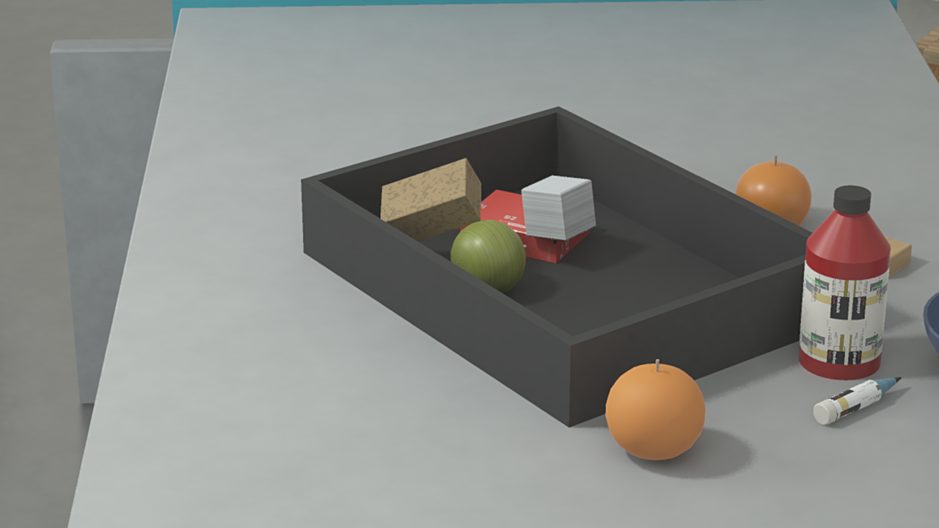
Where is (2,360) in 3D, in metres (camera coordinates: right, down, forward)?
(-0.759, 0.157, 3.763)

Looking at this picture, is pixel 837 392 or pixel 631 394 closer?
pixel 631 394

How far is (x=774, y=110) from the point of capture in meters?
2.47

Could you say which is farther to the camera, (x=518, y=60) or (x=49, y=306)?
(x=49, y=306)

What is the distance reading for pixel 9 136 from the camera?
4.60 meters

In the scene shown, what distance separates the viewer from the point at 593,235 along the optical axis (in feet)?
7.17

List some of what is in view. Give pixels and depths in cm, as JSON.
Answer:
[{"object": "box", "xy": [433, 201], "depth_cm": 205.1}, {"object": "block", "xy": [558, 207], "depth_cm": 208.4}]

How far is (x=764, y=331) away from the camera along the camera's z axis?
1.97 metres

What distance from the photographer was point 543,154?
89.67 inches

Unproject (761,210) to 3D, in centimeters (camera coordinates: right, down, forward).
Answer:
(26.0, -4.8, 206.3)

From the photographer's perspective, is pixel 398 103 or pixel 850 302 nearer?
pixel 850 302

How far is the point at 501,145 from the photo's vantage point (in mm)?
2241

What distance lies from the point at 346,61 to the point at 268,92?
0.401 ft

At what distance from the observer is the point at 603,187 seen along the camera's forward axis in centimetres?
223.8

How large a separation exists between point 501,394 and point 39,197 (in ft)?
8.43

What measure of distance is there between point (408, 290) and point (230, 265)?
0.20m

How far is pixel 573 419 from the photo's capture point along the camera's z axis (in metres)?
1.87

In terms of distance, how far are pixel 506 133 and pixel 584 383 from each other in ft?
1.46
